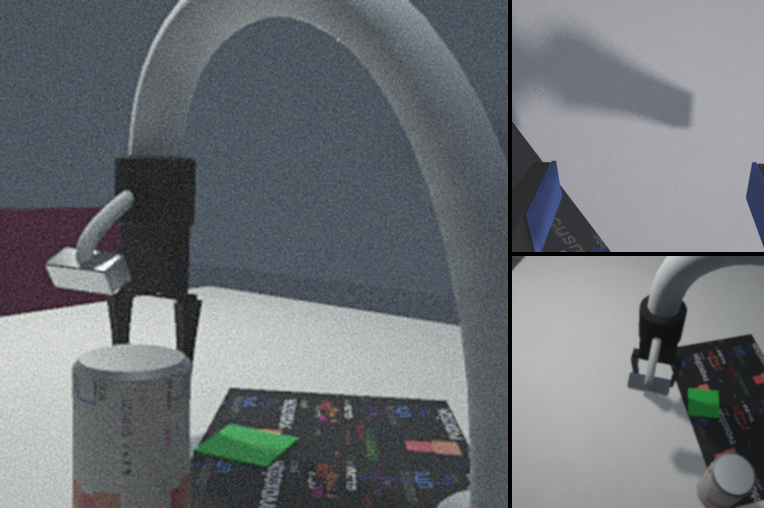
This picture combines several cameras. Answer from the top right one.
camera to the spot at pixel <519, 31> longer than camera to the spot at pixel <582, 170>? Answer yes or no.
no
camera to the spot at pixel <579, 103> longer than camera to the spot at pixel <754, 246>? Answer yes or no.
no
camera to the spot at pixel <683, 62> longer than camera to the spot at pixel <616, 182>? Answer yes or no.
no
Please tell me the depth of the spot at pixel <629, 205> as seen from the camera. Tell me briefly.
Maybe 6.8 in.
